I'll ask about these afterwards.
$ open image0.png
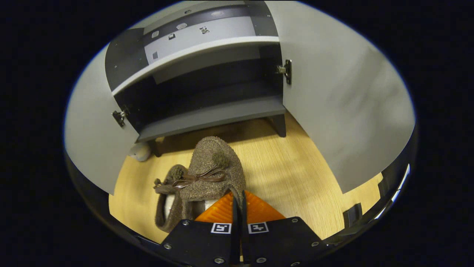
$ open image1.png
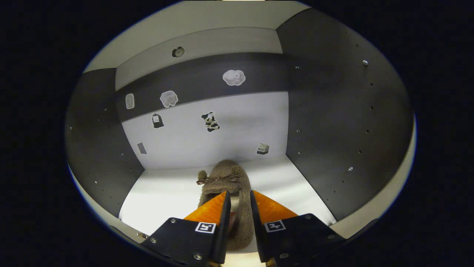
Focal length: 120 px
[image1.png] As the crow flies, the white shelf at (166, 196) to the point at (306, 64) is 470mm.
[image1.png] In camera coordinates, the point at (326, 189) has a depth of 159mm.
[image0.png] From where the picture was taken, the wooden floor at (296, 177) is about 259mm away.
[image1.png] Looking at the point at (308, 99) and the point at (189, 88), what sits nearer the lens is the point at (308, 99).
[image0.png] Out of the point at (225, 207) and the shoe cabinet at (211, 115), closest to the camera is the point at (225, 207).
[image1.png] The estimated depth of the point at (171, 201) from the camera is 222mm.
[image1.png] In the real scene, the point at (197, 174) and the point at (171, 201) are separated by 130mm, point to point.
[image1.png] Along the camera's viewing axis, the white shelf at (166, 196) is 236mm out.
